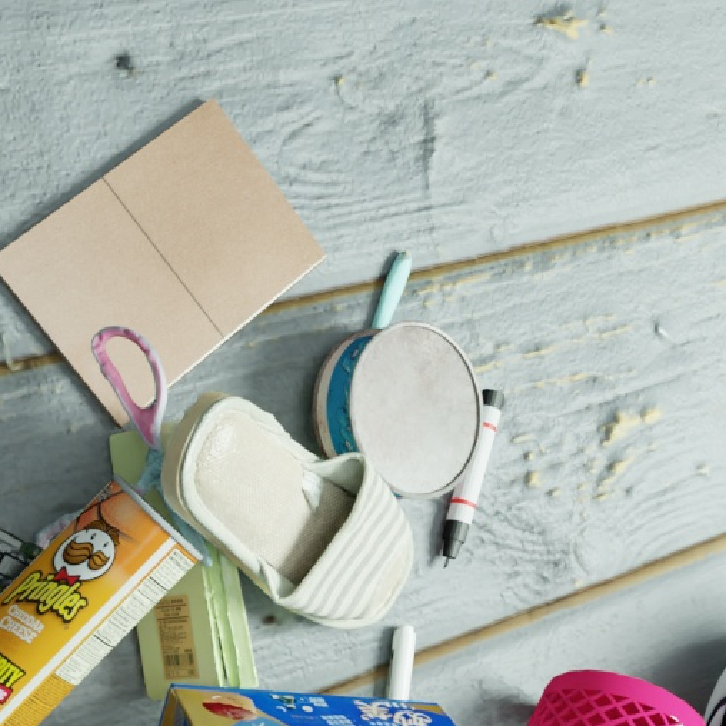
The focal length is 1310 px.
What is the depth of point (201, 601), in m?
0.85
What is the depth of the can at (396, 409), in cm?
96.3
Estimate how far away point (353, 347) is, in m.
0.98
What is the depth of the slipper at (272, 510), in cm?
87.1
